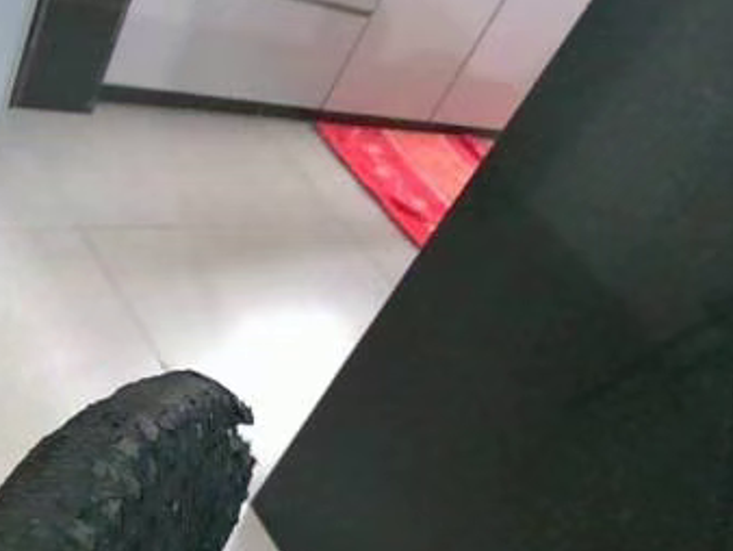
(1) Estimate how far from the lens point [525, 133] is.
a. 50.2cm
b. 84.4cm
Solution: b
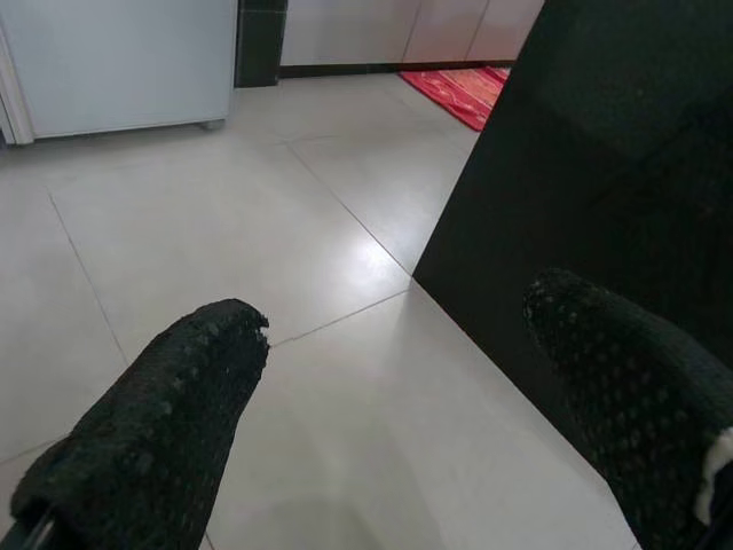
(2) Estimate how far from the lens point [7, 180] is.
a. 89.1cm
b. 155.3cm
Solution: a
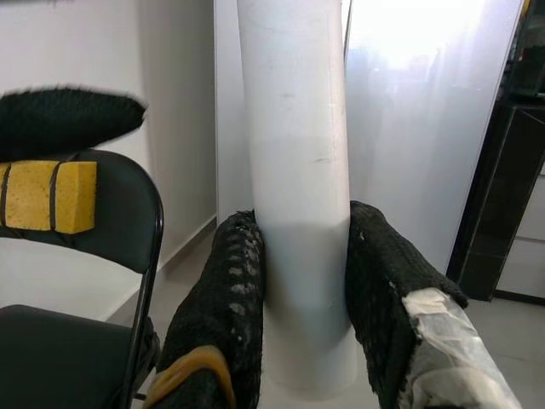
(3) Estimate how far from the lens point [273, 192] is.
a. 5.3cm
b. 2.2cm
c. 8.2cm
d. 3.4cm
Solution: c
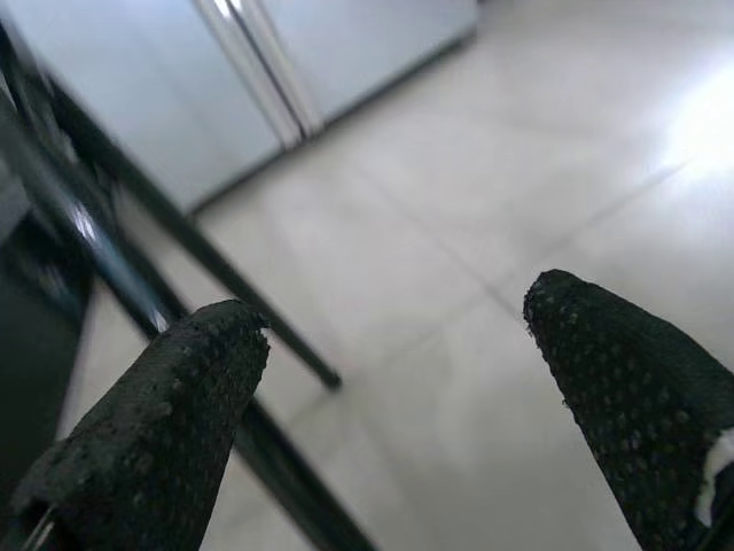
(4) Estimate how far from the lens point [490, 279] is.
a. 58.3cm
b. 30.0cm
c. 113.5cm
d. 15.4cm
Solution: a
